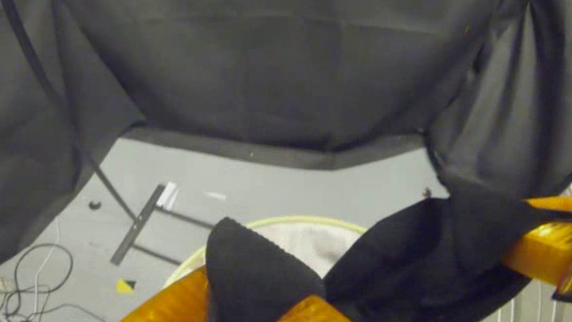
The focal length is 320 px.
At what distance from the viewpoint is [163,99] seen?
1.02 metres

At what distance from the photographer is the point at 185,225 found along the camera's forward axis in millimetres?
960

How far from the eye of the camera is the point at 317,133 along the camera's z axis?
3.790 ft

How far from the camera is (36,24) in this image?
23.90 inches

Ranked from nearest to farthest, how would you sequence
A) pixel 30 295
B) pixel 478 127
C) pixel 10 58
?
pixel 10 58
pixel 30 295
pixel 478 127

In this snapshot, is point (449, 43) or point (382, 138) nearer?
point (449, 43)

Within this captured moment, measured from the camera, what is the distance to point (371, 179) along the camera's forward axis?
3.645 feet

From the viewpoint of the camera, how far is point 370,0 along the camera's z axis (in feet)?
2.49

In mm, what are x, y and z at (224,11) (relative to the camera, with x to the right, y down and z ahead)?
(-164, -474, 773)

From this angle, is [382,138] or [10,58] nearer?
[10,58]

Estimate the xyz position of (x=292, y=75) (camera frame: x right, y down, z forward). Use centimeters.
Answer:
(2.6, -30.2, 94.8)

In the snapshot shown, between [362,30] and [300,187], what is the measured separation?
0.61 metres

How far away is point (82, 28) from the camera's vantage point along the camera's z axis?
76.6cm

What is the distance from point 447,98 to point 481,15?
375 mm

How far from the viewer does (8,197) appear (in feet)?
2.37

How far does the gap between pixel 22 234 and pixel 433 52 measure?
1.58 m

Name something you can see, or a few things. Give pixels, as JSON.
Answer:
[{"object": "laundry hamper", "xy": [291, 224]}]

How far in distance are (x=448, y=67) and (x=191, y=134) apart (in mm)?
989
